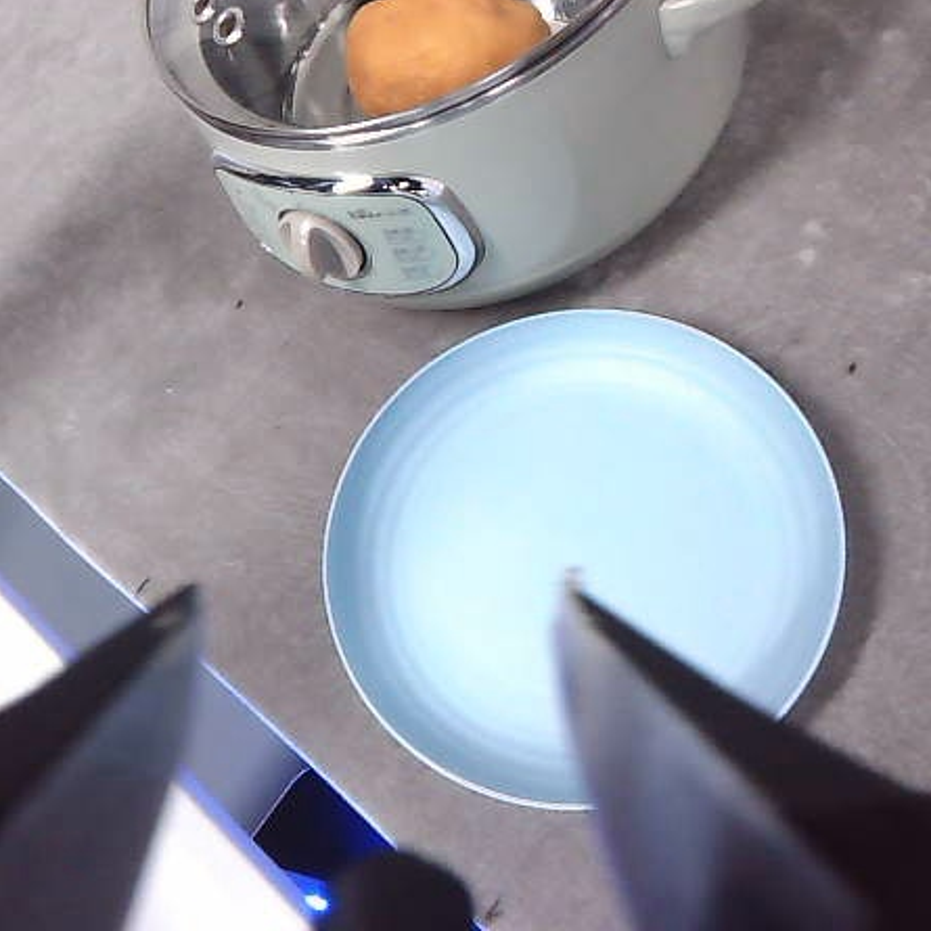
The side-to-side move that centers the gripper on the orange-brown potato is 0.02 m to the right.
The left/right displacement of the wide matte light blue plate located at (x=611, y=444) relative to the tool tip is 0.10 m to the right.
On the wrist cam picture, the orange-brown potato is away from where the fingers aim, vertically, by 0.08 m up.
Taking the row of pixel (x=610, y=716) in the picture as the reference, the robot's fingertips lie above it.
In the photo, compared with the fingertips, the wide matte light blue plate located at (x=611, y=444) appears higher.
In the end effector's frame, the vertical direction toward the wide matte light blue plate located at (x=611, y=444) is down.
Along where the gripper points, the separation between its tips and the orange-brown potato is 0.31 m.
